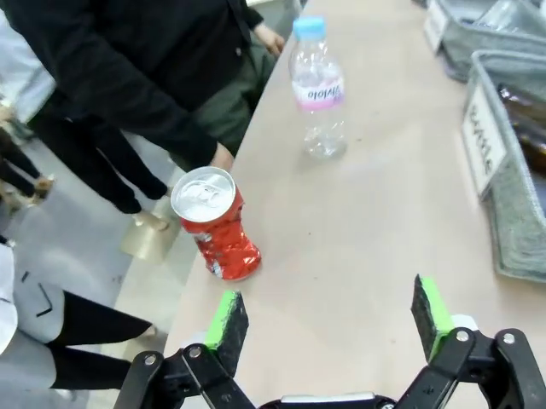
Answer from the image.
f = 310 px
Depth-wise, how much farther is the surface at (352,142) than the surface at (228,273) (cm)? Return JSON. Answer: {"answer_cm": 7.7}
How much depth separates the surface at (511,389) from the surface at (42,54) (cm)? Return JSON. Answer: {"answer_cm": 27.1}
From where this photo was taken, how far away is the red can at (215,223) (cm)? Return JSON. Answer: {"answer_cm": 23.0}
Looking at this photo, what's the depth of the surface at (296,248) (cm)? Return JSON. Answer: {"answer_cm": 31.9}
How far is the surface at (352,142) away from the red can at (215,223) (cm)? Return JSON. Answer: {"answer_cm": 23.1}
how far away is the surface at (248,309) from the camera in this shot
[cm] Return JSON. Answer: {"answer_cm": 29.5}
